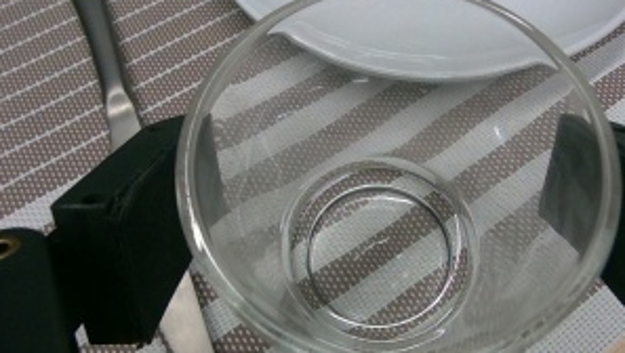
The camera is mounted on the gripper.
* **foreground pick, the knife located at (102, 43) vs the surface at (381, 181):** the surface at (381, 181)
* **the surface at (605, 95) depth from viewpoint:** 6.6 inches
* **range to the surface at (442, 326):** 5.3 inches
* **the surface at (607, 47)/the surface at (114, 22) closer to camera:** the surface at (607, 47)
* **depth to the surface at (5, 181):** 7.1 inches
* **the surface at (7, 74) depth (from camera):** 7.9 inches
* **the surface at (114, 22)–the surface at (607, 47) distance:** 8.3 inches
